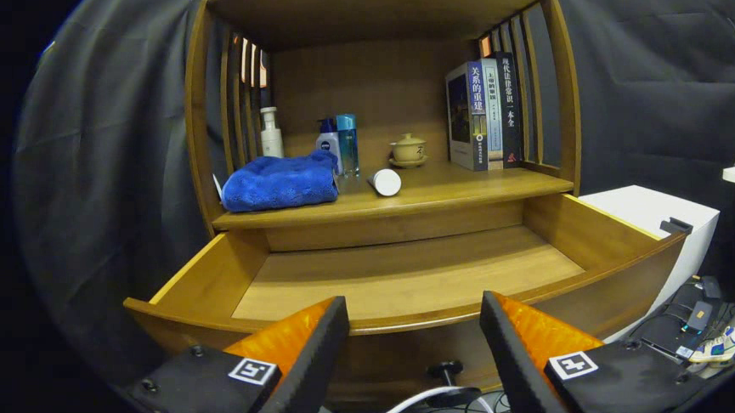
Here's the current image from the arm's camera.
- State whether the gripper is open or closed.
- It is open.
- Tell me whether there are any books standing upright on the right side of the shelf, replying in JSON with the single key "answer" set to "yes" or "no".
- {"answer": "yes"}
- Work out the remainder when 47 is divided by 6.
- The remainder is 5
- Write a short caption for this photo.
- Robot gripper facing a wooden cabinet
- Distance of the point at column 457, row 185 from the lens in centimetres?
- 41.8 centimeters
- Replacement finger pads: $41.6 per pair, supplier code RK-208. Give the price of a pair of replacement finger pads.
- A pair of replacement finger pads costs $41.6.
